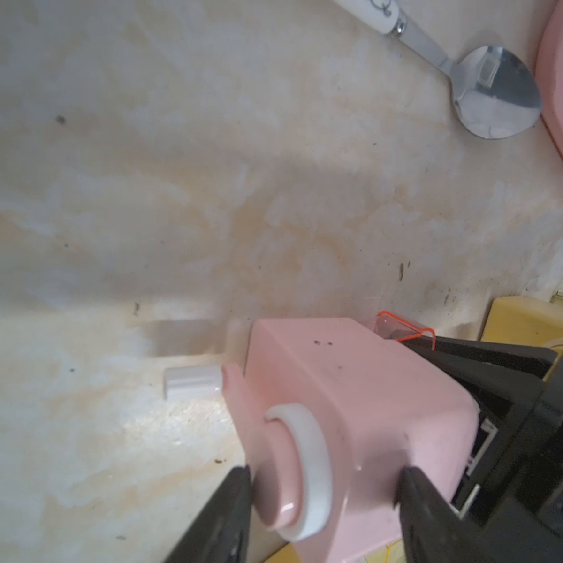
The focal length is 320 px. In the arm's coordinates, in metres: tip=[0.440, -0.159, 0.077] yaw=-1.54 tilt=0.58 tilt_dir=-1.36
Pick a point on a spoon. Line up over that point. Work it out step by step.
Spoon: at (498, 104)
Going straight down, the gripper lands at: (311, 468)
Gap right in the image: about 0.137 m
Gap up in the image: about 0.105 m
Image right, in the arm's axes = (cos(yaw), sin(yaw)) = (cos(-1.54), sin(-1.54)) = (0.031, -1.000)
Image up, in the arm's axes = (-sin(yaw), cos(yaw)) = (1.000, 0.031)
Move = gap right * image right + gap up * image up = 0.137 * (0.031, -1.000) + 0.105 * (1.000, 0.031) = (0.109, -0.134) m
Target = tip + move = (0.440, -0.159) + (0.109, -0.134) = (0.549, -0.293) m
Distance to move = sqrt(0.109^2 + (-0.134)^2) = 0.173 m
Already lined up (within 0.02 m)? 0.173 >= 0.02, so no
